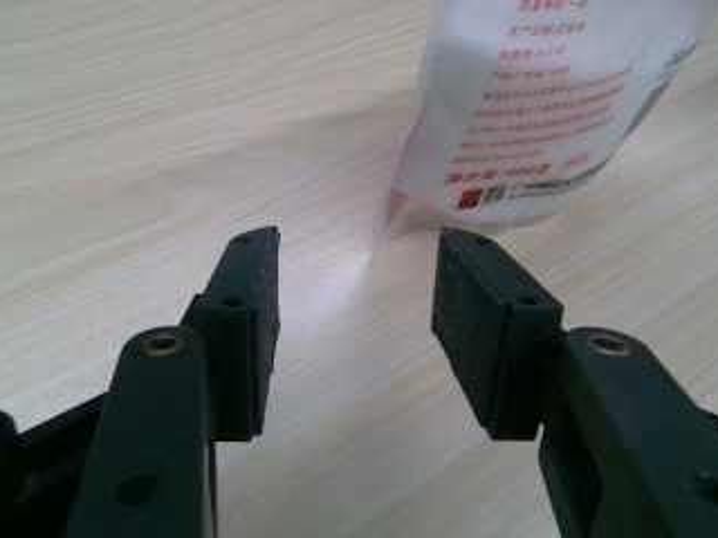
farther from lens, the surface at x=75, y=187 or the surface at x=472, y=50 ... surface at x=75, y=187
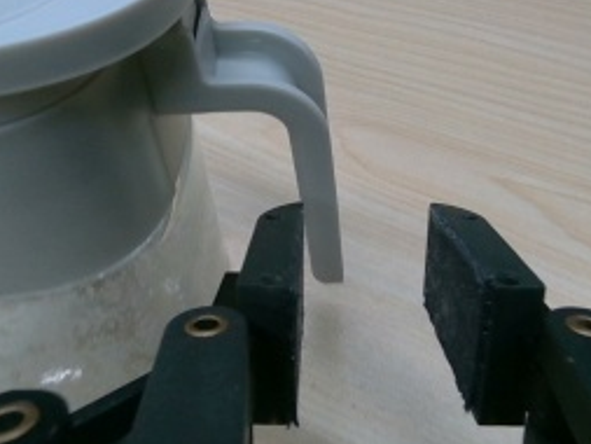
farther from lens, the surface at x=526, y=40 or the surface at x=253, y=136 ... surface at x=526, y=40
